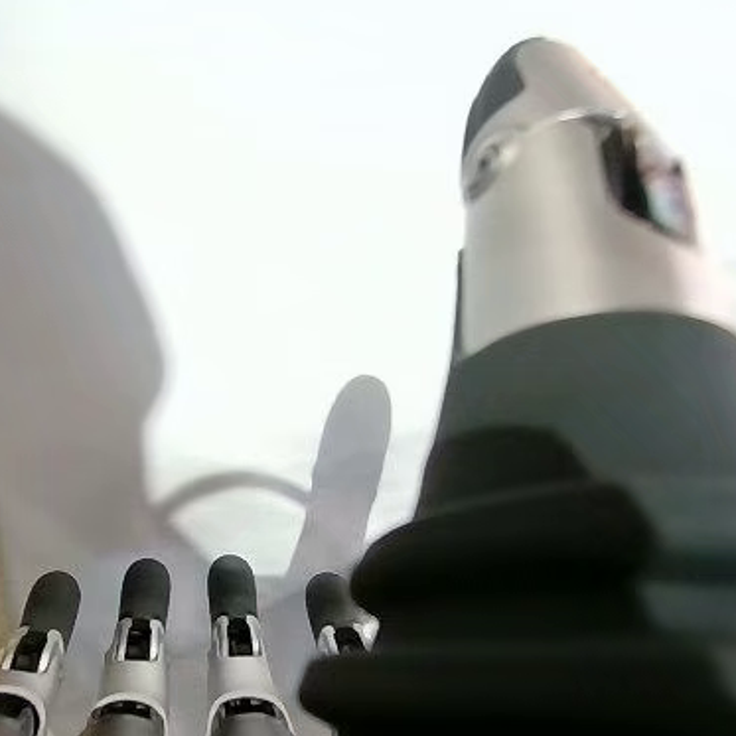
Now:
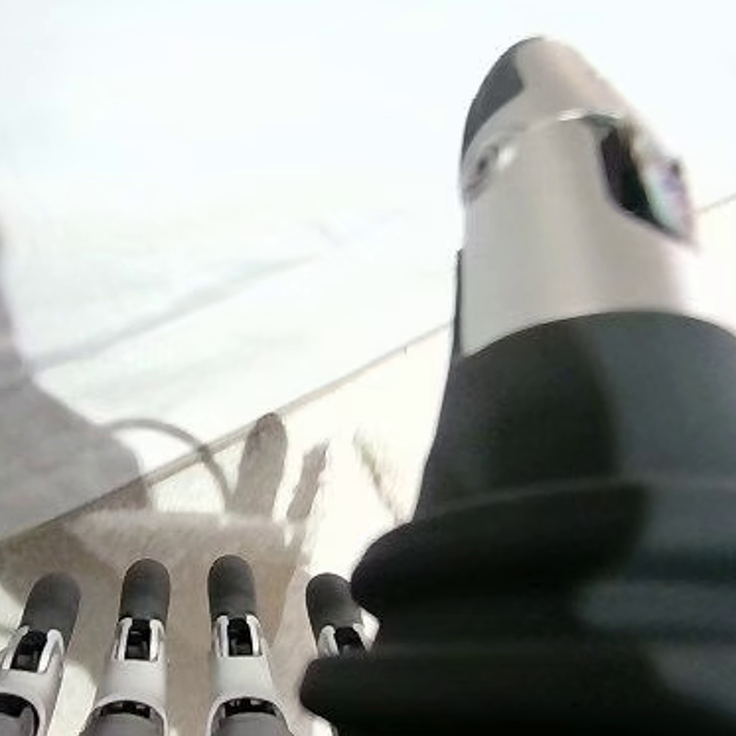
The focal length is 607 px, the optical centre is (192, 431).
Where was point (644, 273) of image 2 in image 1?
on the gripper
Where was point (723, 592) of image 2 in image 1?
on the gripper
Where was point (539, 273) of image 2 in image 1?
on the gripper
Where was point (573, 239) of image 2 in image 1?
on the gripper
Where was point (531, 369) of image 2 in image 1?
on the gripper
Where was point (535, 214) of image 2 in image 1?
on the gripper
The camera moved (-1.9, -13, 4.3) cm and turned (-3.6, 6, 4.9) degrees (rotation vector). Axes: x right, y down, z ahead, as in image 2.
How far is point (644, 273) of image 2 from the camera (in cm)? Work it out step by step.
In image 1: it moves with the camera, so can't triangulate
Depth ≈ 5.9 cm
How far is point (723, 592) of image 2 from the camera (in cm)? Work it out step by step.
In image 1: it moves with the camera, so can't triangulate
Depth ≈ 4.5 cm
